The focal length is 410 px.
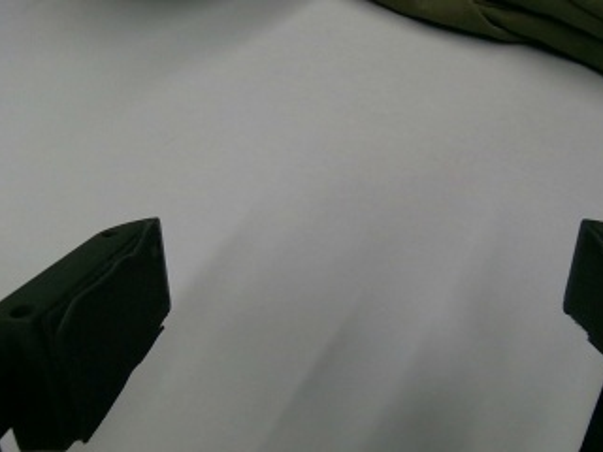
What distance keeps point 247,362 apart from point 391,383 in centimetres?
5.4

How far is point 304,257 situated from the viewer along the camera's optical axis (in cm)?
17.8

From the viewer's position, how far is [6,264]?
0.193 metres

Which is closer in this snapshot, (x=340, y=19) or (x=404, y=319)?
(x=404, y=319)

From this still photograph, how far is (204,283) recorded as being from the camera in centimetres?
17.8

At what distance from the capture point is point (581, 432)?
13.4 centimetres

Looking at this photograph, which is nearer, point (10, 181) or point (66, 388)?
point (66, 388)

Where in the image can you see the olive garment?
[586, 36]

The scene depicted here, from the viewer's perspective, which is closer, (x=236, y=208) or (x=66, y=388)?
(x=66, y=388)

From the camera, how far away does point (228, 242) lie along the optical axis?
187mm

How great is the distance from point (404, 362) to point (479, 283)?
0.150ft

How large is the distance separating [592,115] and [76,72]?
0.301 m

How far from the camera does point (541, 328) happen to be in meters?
0.150

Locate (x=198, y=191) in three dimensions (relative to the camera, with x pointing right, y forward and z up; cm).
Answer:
(-5.0, 20.4, 1.7)

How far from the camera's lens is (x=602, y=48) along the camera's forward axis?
8.82 inches

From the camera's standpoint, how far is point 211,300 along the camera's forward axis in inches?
6.82

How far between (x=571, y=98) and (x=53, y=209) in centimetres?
27.4

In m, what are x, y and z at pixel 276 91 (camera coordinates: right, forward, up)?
(-0.014, 0.235, 0.077)
